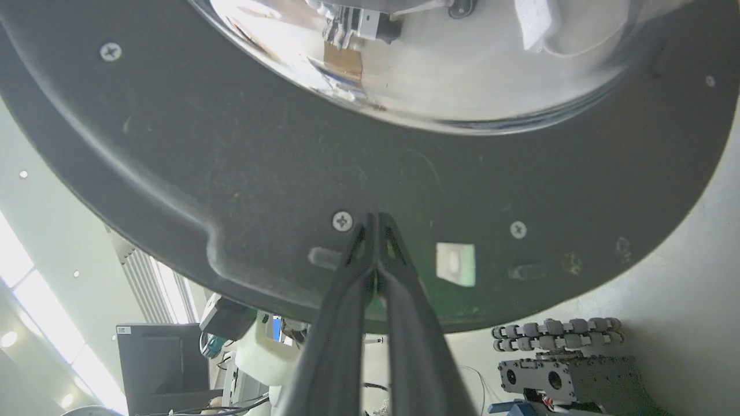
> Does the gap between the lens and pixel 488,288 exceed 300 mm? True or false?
False.
